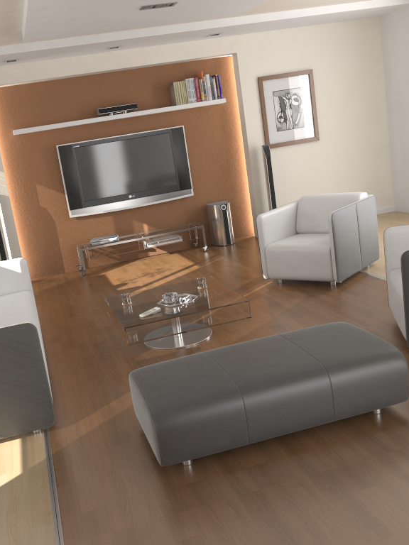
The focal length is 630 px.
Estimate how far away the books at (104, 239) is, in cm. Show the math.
Edge pixels: (89, 241), (118, 237)
Physical span ~ 35.3 cm
Apparent span = sqrt((118 - 89)**2 + (241 - 237)**2) = 29 px
Distance = focal length * physical span / apparent span = 630 * 35.3 / 29 = 766.9 cm
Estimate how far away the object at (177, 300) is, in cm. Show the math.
Edge pixels: (156, 303), (198, 296)
Physical span ~ 31.2 cm
Apparent span = sqrt((198 - 156)**2 + (303 - 296)**2) = 43 px
Distance = focal length * physical span / apparent span = 630 * 31.2 / 43 = 457.1 cm
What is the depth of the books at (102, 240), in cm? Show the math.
Edge pixels: (89, 241), (118, 238)
Physical span ~ 35.6 cm
Apparent span = sqrt((118 - 89)**2 + (241 - 238)**2) = 29 px
Distance = focal length * physical span / apparent span = 630 * 35.6 / 29 = 773.4 cm
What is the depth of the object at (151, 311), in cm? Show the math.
Edge pixels: (139, 316), (160, 308)
Physical span ~ 16.0 cm
Apparent span = sqrt((160 - 139)**2 + (316 - 308)**2) = 22 px
Distance = focal length * physical span / apparent span = 630 * 16.0 / 22 = 458.2 cm
